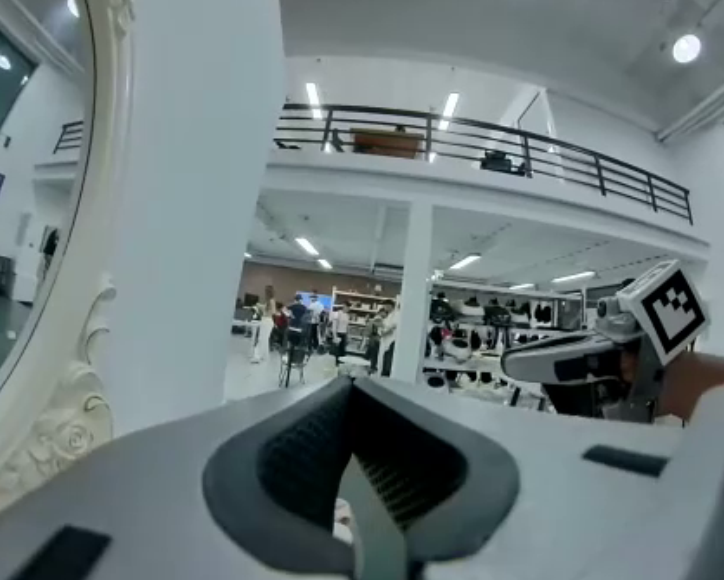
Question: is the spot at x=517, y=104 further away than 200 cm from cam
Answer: Yes.

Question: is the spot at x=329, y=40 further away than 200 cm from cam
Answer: Yes.

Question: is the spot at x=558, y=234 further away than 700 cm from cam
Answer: No.

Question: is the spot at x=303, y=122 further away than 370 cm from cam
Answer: No.

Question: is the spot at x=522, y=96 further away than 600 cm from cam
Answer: No.

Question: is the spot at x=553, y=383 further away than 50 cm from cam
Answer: No.

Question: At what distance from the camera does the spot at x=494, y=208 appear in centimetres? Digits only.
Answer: 262

